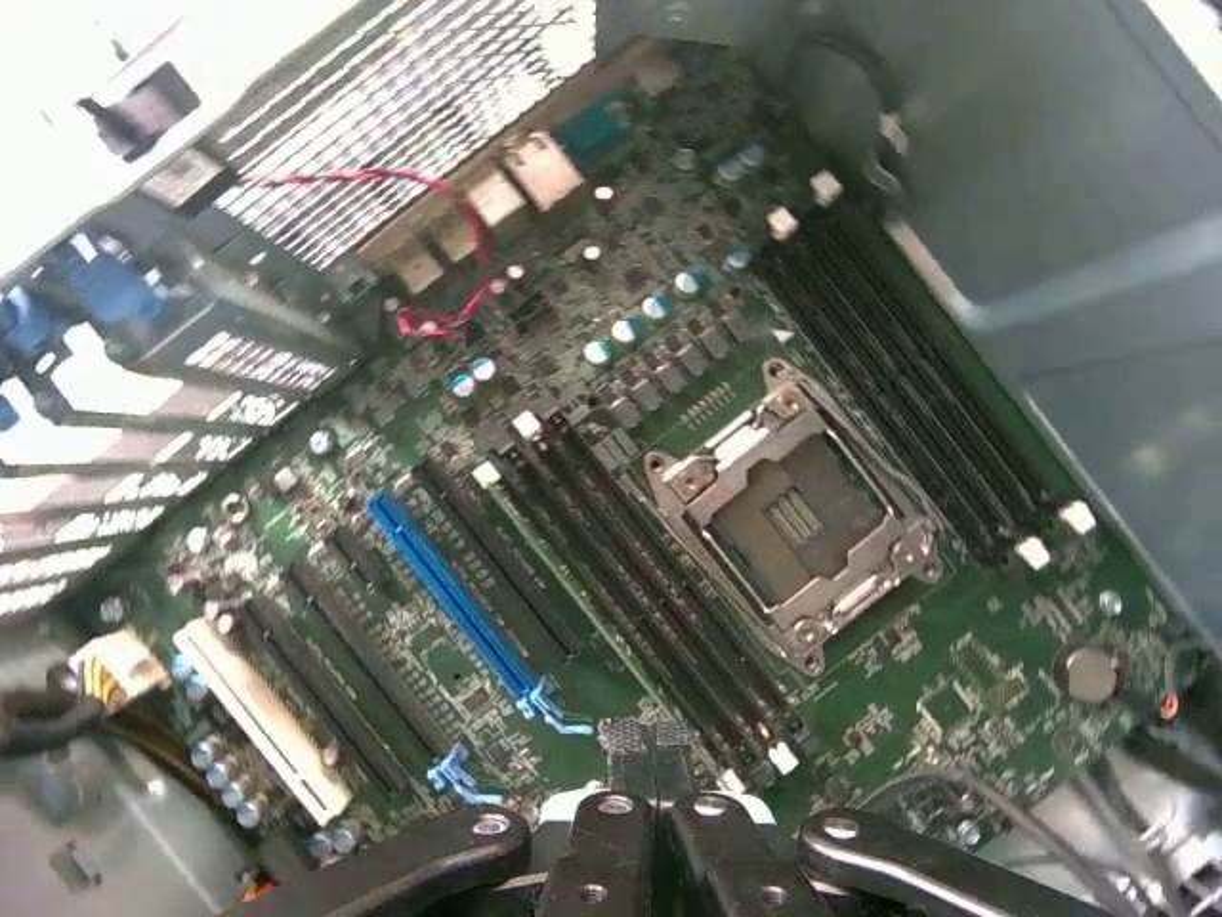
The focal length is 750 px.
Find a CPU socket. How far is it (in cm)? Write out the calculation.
Pixel: (795, 514)
Opposite edges: (730, 426), (869, 606)
Size in pixels = √((869 − 730)² + (606 − 426)²) = 227 px
Physical size ≈ 8.3 cm
Depth = focal length × physical size ÷ size in pixels = 750 × 8.3 ÷ 227 = 27.4 cm
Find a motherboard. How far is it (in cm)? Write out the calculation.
Pixel: (711, 507)
Opposite edges: (280, 830), (965, 342)
Size in pixels = √((965 − 280)² + (830 − 342)²) = 841 px
Physical size ≈ 31.2 cm
Depth = focal length × physical size ÷ size in pixels = 750 × 31.2 ÷ 841 = 27.8 cm
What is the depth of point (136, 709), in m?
0.268
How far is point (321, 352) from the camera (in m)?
0.241
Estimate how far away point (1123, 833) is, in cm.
29.7
